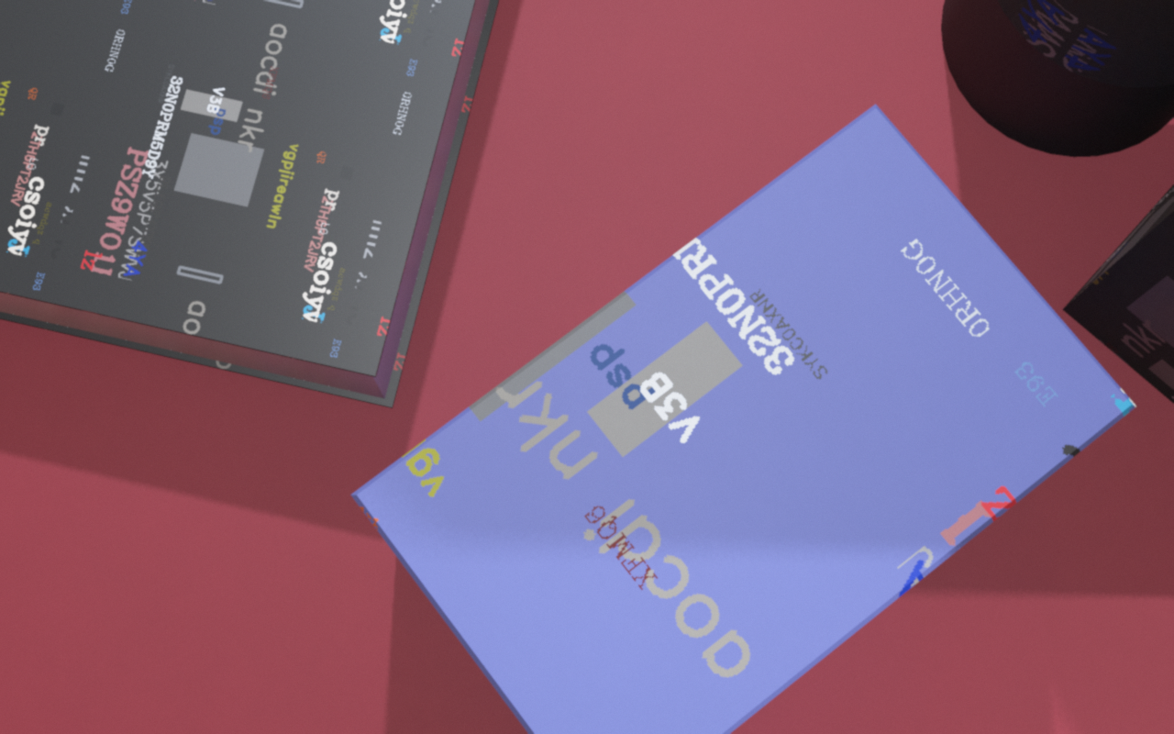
(1) What's the camera's distance to the box seen at column 744, row 451 (cm)? Answer in JSON.
Solution: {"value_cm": 27}
(2) What's the camera's distance to the point at column 1021, row 492 (cm)? Answer in JSON.
Solution: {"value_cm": 27}
(3) What's the camera's distance to the point at column 1036, row 47 (cm)? Answer in JSON.
Solution: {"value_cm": 33}
(4) What's the camera's distance to the point at column 880, row 97 (cm)? Answer in JSON.
Solution: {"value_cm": 37}
(5) What's the camera's distance to the point at column 665, row 125 (cm)? Answer in JSON.
Solution: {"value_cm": 37}
(6) What's the camera's distance to the point at column 514, row 380 (cm)? Answer in JSON.
Solution: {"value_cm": 28}
